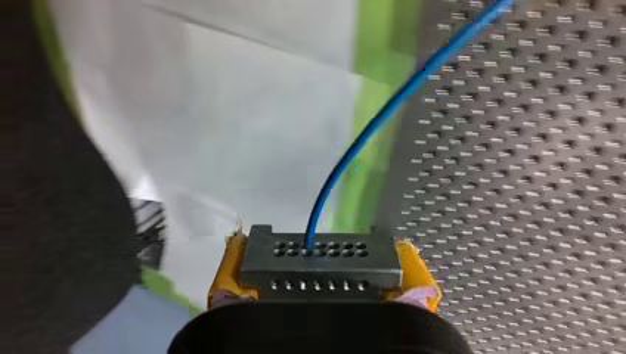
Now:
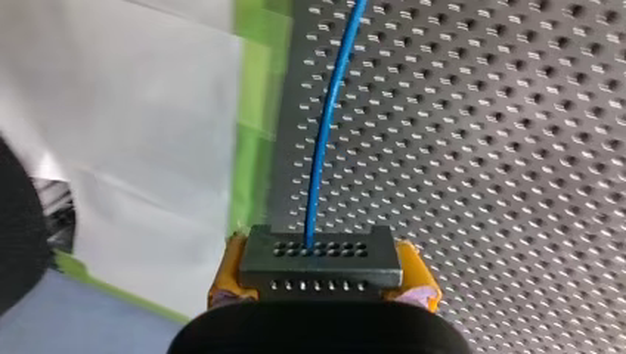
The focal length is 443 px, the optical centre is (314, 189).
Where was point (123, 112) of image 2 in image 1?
[230, 141]
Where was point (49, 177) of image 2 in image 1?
[144, 198]
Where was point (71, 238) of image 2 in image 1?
[159, 255]
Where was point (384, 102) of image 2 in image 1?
[506, 139]
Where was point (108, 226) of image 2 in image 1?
[198, 245]
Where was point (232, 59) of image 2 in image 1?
[350, 96]
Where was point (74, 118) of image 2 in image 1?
[179, 145]
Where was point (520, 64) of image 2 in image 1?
out of view
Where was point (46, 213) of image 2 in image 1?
[139, 230]
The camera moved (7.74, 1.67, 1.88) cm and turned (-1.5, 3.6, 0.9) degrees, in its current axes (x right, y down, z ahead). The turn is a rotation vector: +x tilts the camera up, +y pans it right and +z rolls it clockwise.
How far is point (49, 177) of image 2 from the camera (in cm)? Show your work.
Same point in image 1: (144, 198)
Lens distortion: small
Corrected for the turn = (144, 198) rotated by (1.5, -3.6, -0.9) degrees = (111, 189)
Shift in x = 111 - 49 = 62 px
Pixels from centre = 111 - 314 = -203 px
Depth = (focal length · move right - pixels from centre · move ahead) / shift = (443 · 7.74 - (-203) · 1.88) / 62 = (3428.82 - (-381.64)) / 62 = 3810.46 / 62 = 61.5 cm
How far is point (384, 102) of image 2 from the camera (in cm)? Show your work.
Same point in image 1: (506, 139)
Lens distortion: small
Corrected for the turn = (506, 139) rotated by (1.5, -3.6, -0.9) degrees = (473, 126)
Shift in x = 473 - 384 = 89 px
Pixels from centre = 473 - 314 = 159 px
Depth = (focal length · move right - pixels from centre · move ahead) / shift = (443 · 7.74 - 159 · 1.88) / 89 = (3428.82 - 298.92) / 89 = 3129.9 / 89 = 35.2 cm
